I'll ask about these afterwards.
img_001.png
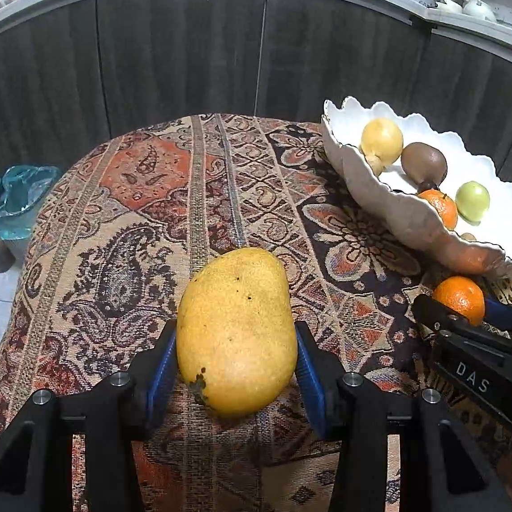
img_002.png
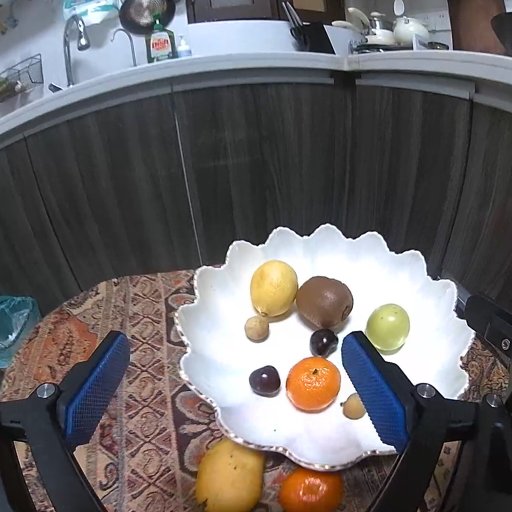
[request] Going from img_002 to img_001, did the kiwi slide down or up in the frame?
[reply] up
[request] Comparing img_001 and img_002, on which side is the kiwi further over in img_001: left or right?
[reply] right
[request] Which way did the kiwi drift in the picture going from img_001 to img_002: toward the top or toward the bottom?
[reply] toward the bottom
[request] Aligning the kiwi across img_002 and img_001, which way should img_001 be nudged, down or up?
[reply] down
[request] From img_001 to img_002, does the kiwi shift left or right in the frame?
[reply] left
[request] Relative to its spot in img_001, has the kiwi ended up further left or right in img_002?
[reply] left
